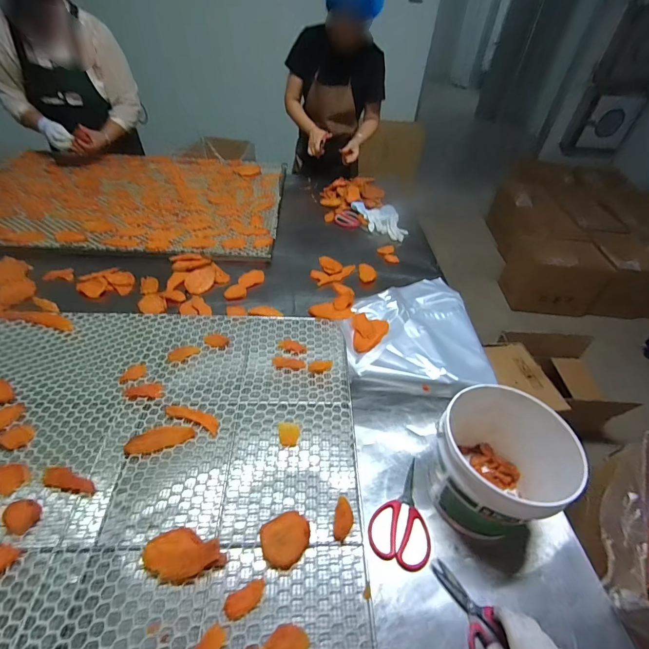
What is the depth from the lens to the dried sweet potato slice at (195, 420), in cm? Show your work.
Edge pixels: (167, 406), (219, 427)
Real span across the view ≈ 11.0 cm
Span in the image = sqrt((219 - 167)^2 + (427 - 406)^2) = 56 px
Focal length ≈ 350 px
Distance = focal length * real span / span in the image = 350 * 11.0 / 56 = 68.8 cm
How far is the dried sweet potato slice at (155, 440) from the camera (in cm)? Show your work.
Edge pixels: (123, 450), (193, 428)
Real span across the view ≈ 13.8 cm
Span in the image = sqrt((193 - 123)^2 + (450 - 428)^2) = 73 px
Distance = focal length * real span / span in the image = 350 * 13.8 / 73 = 66.2 cm
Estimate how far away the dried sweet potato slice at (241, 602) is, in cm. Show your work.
Edge pixels: (224, 613), (265, 588)
Real span across the view ≈ 6.8 cm
Span in the image = sqrt((265 - 224)^2 + (613 - 588)^2) = 48 px
Distance = focal length * real span / span in the image = 350 * 6.8 / 48 = 49.6 cm
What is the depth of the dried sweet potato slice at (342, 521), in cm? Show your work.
Edge pixels: (345, 496), (340, 542)
Real span across the view ≈ 7.6 cm
Span in the image = sqrt((345 - 340)^2 + (542 - 496)^2) = 46 px
Distance = focal length * real span / span in the image = 350 * 7.6 / 46 = 57.8 cm
